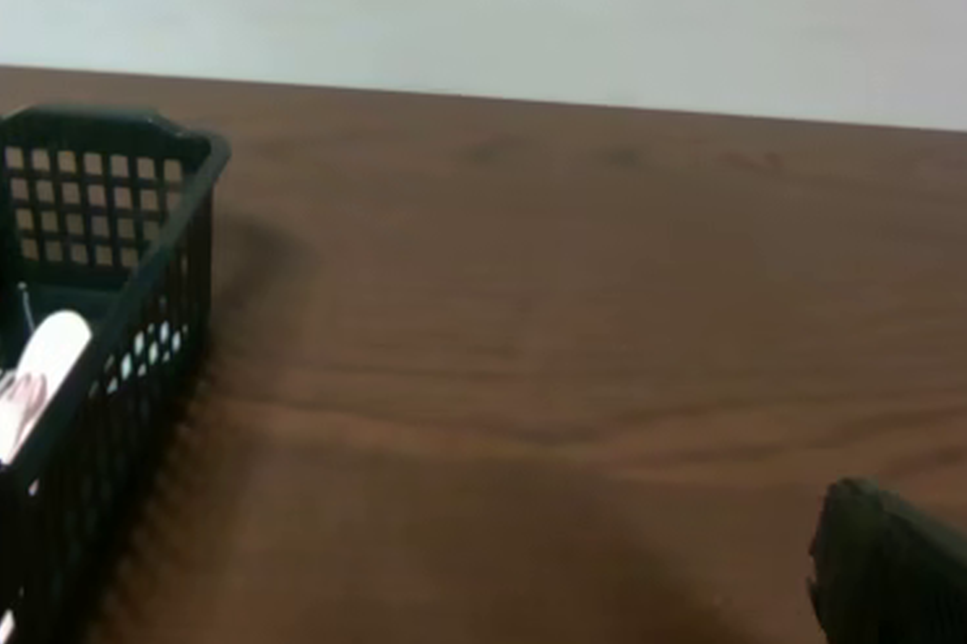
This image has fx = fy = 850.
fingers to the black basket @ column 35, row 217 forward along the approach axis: 27.3 cm
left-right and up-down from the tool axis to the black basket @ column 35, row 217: 17.1 cm left, then 8.3 cm down
